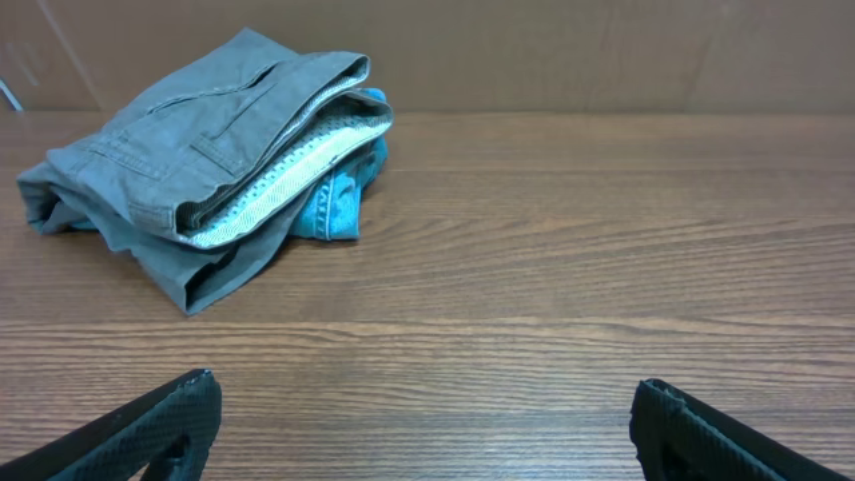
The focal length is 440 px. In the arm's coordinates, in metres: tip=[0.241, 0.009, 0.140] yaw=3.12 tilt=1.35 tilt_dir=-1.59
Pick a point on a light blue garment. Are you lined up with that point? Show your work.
Light blue garment: at (327, 219)
Going straight down, the gripper lands: below the picture
Gap right in the picture: about -0.081 m
Gap up in the picture: about 0.241 m
Picture right, in the arm's axes = (cos(yaw), sin(yaw)) = (cos(3.12), sin(3.12)) = (-1.000, 0.022)
Picture up, in the arm's axes = (-sin(yaw), cos(yaw)) = (-0.022, -1.000)
Move = gap right * picture right + gap up * picture up = -0.081 * (-1.000, 0.022) + 0.241 * (-0.022, -1.000) = (0.076, -0.243) m
New position = tip + move = (0.241, 0.009) + (0.076, -0.243) = (0.317, -0.234) m
Distance to move = sqrt(0.076^2 + (-0.243)^2) = 0.255 m
Lined up (within 0.02 m)? 0.255 >= 0.02, so no
